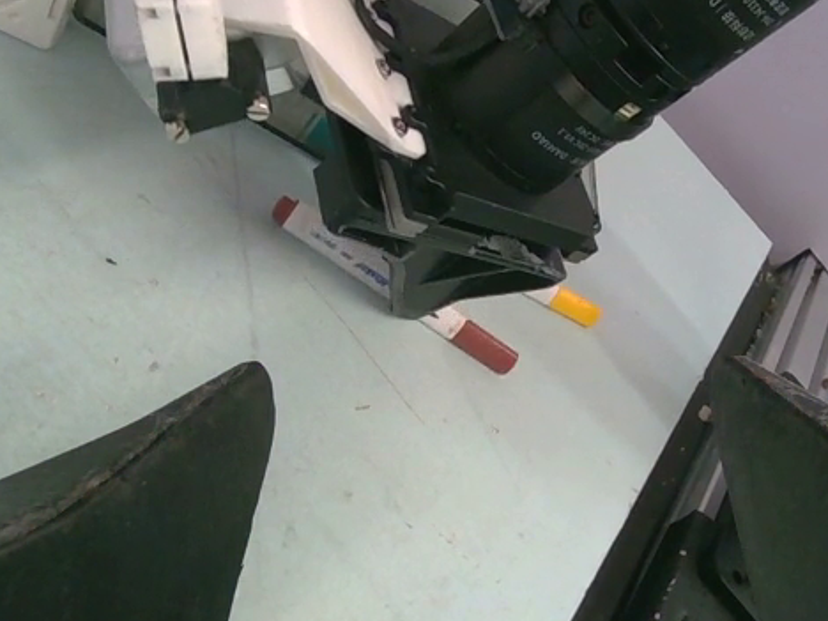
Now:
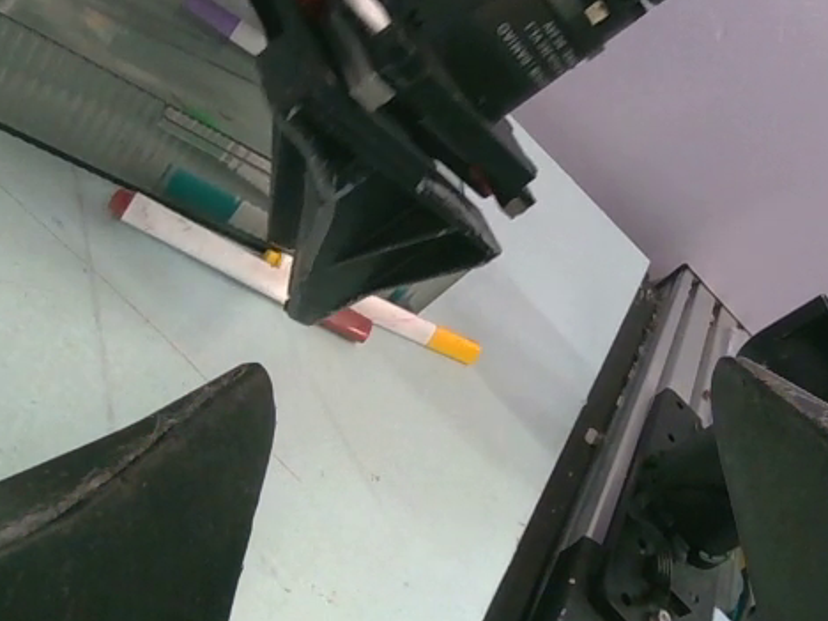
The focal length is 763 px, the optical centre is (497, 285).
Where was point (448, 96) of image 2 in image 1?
moved
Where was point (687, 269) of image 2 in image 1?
[810, 255]
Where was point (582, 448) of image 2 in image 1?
[696, 424]
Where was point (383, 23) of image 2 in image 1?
moved
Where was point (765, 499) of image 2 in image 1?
on the gripper
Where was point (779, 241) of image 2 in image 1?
out of view
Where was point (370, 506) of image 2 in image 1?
[489, 457]
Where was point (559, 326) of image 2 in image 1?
[678, 301]
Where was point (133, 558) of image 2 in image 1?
on the gripper
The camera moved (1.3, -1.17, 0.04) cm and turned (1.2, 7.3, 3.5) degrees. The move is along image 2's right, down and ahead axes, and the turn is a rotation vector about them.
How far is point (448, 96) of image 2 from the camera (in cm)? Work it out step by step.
Match in image 1: it moved, so can't triangulate
Depth by eye ≈ 19.6 cm
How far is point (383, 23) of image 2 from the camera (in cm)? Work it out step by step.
Match in image 1: it moved, so can't triangulate
Depth by eye ≈ 18.5 cm
